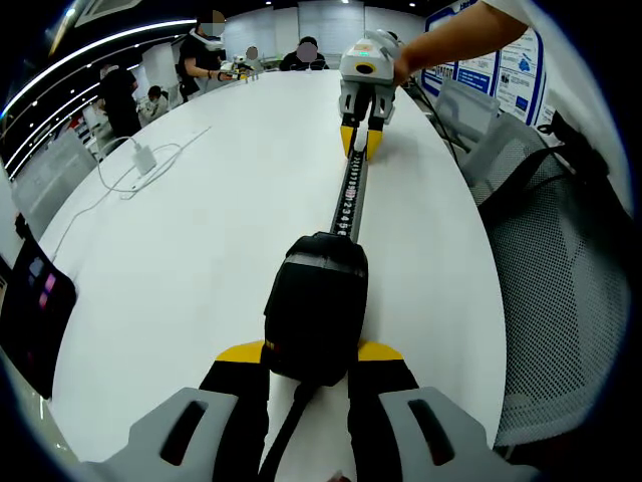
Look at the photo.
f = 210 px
**Question:** State how much farther from the camera the point at 325,79 is than the point at 328,206.
A) 130.8 centimetres
B) 63.8 centimetres
**Answer:** B

**Question:** Measure how far the point at 313,114 and the point at 325,79 are from each other.
A) 223.5 centimetres
B) 69.9 centimetres
C) 125.0 centimetres
**Answer:** B

**Question:** Estimate the distance between the camera and the point at 313,114.
A) 96.3 centimetres
B) 45.5 centimetres
C) 21.5 centimetres
**Answer:** B

**Question:** how far between the point at 321,142 and the point at 328,206
A) 17.4 centimetres
B) 28.7 centimetres
**Answer:** A

**Question:** From the camera's point of view, which is nearer: the point at 327,74 or the point at 147,260?
A) the point at 327,74
B) the point at 147,260
**Answer:** B

**Question:** What is the distance between the camera and the point at 321,142?
A) 34.7 centimetres
B) 71.0 centimetres
**Answer:** A

**Question:** I'm wondering how far the point at 287,271 is from the point at 327,74.
A) 83.8 centimetres
B) 145.8 centimetres
**Answer:** B

